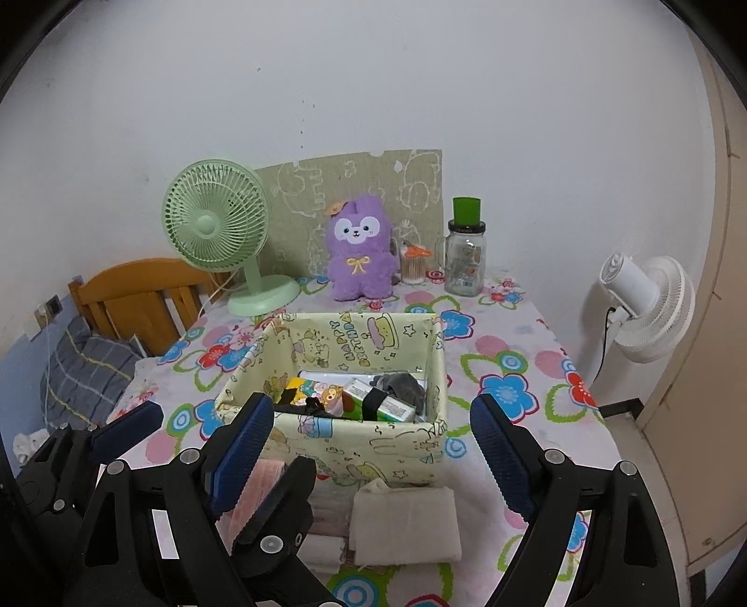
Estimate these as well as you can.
[request] depth from camera for the grey cloth at (403, 386)
I need it in centimetres.
[reply] ~27.4 cm.
[request] Please work out how wide the purple plush toy at (359, 235) is. I need it in centimetres.
[reply] ~12.2 cm.
